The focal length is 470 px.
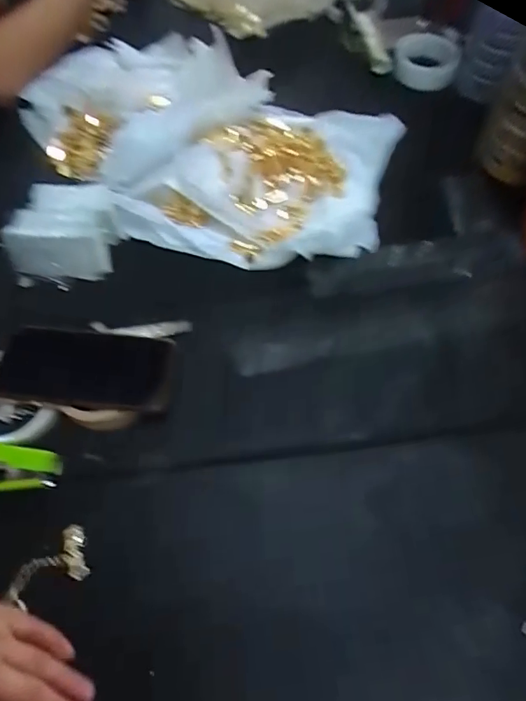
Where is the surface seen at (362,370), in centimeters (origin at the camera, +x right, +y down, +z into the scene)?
(10.8, 2.2, 51.5)

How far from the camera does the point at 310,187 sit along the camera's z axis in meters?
0.57

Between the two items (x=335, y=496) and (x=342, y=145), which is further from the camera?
(x=342, y=145)

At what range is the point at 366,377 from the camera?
20.50 inches

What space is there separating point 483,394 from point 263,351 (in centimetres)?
22.5

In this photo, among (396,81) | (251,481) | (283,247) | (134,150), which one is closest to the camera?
(251,481)

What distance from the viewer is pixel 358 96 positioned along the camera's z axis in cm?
72.8

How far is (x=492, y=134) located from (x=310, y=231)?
0.28 m

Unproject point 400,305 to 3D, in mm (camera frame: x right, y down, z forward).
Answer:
(151, -49, 516)

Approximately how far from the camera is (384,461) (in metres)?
0.45

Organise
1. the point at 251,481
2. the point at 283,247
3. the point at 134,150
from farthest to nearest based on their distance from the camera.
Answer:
the point at 134,150, the point at 283,247, the point at 251,481

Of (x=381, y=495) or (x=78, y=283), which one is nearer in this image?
(x=381, y=495)

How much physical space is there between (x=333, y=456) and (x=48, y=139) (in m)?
0.57

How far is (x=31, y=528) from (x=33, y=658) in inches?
3.92

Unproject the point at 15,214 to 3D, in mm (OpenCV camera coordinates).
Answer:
(-276, -152, 533)

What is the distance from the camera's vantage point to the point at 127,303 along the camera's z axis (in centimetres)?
55.0

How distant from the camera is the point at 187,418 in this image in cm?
53.9

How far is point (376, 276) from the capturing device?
53.5 cm

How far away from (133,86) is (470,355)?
549 millimetres

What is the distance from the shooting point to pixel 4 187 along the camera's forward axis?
748mm

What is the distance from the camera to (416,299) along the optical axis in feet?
1.71

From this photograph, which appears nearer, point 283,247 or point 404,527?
point 404,527

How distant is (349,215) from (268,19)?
47.3 centimetres
